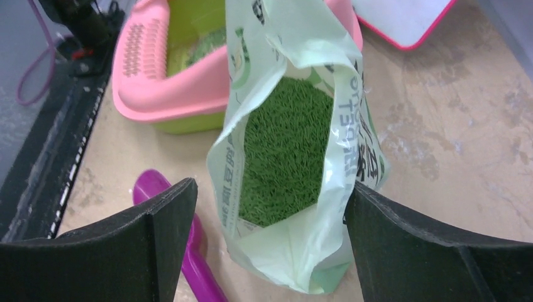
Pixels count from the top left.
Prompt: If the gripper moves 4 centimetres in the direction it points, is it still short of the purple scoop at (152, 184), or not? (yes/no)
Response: Yes.

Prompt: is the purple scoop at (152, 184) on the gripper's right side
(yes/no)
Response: No.

